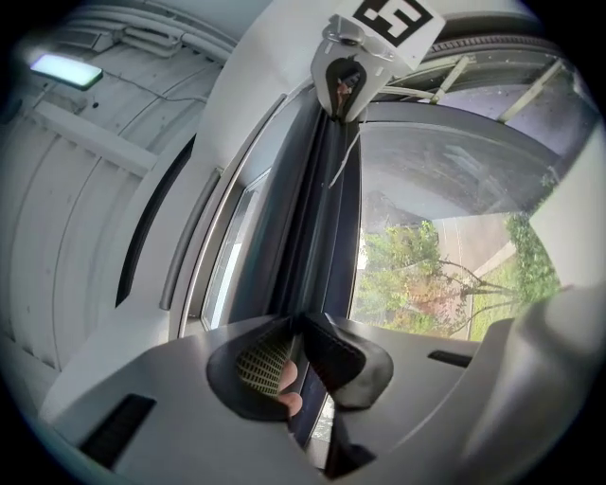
<question>I want to know how far the surface at column 173, row 180 is from the camera. Answer in a sentence.</question>
<answer>It's 0.537 m away.</answer>
<question>I want to know how far the surface at column 270, row 225 is from the camera. Answer in a sentence.</question>
<answer>It's 0.121 m away.</answer>
<question>I want to know how far the surface at column 324, row 203 is from the camera. Answer in a sentence.</question>
<answer>It's 0.133 m away.</answer>
<question>I want to know how far the surface at column 323, row 183 is from the camera. Answer in a sentence.</question>
<answer>It's 0.137 m away.</answer>
<question>I want to know how far the surface at column 392, row 217 is from the camera. Answer in a sentence.</question>
<answer>It's 0.185 m away.</answer>
<question>I want to know how far the surface at column 256, row 305 is from the camera. Answer in a sentence.</question>
<answer>It's 0.106 m away.</answer>
<question>Judging from the image, how far is the surface at column 323, row 183 from the surface at column 270, row 225? Answer in a sentence.</question>
<answer>It comes to 0.069 m.</answer>
